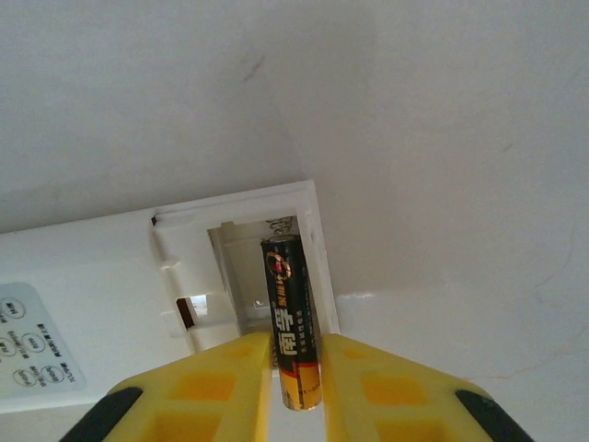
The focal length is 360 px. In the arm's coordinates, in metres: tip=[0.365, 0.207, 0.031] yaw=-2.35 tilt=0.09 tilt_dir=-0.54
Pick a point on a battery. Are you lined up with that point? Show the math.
Battery: at (287, 276)
Going straight down, the gripper lands at: (297, 350)
Error right in the picture ≈ -0.003 m
Error up in the picture ≈ 0.023 m
Picture right, in the arm's axes = (cos(yaw), sin(yaw)) = (cos(-2.35), sin(-2.35)) = (-0.703, -0.711)
Picture up, in the arm's axes = (-sin(yaw), cos(yaw)) = (0.711, -0.703)
Move = error right × picture right + error up × picture up = -0.003 × (-0.703, -0.711) + 0.023 × (0.711, -0.703) = (0.018, -0.014) m
New position = tip + move = (0.365, 0.207) + (0.018, -0.014) = (0.383, 0.193) m
Length of the move = √(0.018² + (-0.014)²) = 0.023 m
Lined up (within 0.02 m)? 0.023 ≥ 0.02, so no
